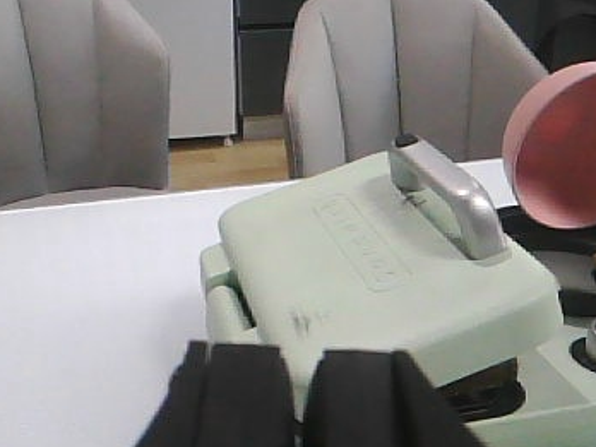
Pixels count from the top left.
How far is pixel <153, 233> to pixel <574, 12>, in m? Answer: Approx. 1.860 m
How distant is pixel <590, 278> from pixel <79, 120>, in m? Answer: Approx. 1.335 m
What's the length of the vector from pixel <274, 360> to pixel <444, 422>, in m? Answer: Approx. 0.026 m
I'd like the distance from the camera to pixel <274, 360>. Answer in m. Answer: Approx. 0.110 m
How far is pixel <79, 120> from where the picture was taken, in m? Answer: Approx. 1.762 m
